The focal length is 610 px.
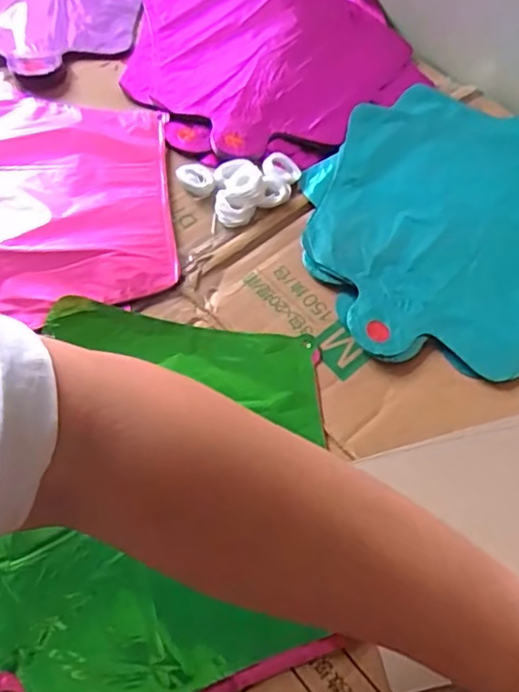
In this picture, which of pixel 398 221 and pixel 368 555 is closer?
pixel 368 555

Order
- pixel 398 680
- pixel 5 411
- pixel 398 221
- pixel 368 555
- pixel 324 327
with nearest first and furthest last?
pixel 5 411
pixel 368 555
pixel 398 680
pixel 324 327
pixel 398 221

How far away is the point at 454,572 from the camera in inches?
9.79

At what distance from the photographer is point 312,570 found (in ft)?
0.763

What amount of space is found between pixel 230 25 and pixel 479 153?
9.88 inches

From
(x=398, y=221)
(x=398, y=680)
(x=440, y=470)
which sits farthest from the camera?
(x=398, y=221)

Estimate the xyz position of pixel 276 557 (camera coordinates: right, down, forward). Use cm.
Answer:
(0.6, 7.8, 22.9)

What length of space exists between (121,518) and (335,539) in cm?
7.9

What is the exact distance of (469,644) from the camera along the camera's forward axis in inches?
10.01

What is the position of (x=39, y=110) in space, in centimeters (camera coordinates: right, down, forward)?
(-17.6, -18.9, 46.8)

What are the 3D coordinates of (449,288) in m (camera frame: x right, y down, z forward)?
(0.129, -0.040, 0.425)

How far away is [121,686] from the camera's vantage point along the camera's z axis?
30.2cm

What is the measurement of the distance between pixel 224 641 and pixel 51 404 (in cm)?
18.7

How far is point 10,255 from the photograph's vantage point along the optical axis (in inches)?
15.70

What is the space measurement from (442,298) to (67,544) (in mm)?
284

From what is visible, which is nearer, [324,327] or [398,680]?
[398,680]

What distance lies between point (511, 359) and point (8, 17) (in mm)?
539

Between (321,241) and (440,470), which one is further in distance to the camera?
(321,241)

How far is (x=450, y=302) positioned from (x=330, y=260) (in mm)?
85

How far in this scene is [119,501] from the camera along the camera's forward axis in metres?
0.212

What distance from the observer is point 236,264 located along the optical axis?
42.3cm

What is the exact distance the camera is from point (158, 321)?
1.283ft

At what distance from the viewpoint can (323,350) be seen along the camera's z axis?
39.7cm
